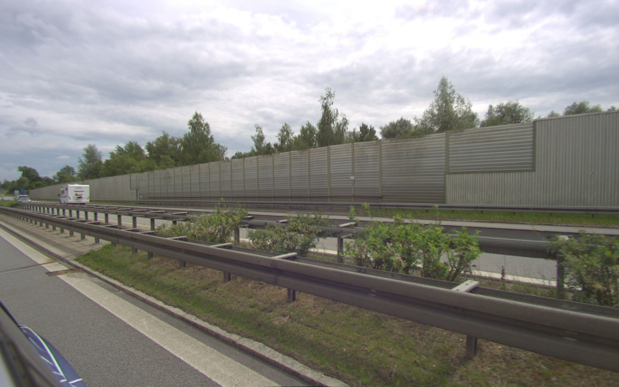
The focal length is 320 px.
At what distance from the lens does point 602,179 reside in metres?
13.7

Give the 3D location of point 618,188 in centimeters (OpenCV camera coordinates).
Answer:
(1302, -14, 1336)

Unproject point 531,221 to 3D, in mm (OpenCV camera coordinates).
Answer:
(9563, 1182, 13579)

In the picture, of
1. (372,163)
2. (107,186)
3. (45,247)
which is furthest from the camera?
(107,186)

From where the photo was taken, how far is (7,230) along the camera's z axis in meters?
14.1

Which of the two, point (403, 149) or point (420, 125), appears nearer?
point (403, 149)

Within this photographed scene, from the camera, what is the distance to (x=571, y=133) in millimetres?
14253

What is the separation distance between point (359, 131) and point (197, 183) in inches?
1127

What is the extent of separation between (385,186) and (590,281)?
17.9 meters

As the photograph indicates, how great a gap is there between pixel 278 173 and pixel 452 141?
13.6 metres

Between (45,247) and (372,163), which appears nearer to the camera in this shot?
(45,247)

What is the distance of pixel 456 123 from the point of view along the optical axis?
32832 mm

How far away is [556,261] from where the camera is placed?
3.10 m

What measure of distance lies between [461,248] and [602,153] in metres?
15.2

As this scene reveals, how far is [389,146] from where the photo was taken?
19.7 meters

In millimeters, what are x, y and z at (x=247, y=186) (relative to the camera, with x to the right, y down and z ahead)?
(-5206, -546, 29170)

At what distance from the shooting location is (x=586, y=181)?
1397 cm

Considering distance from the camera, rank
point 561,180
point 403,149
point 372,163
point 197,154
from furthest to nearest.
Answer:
point 197,154 → point 372,163 → point 403,149 → point 561,180

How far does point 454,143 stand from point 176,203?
29061 millimetres

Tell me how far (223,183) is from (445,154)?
2105cm

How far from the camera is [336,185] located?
73.2 ft

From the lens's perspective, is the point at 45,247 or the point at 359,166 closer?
the point at 45,247

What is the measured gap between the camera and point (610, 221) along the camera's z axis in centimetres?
1212
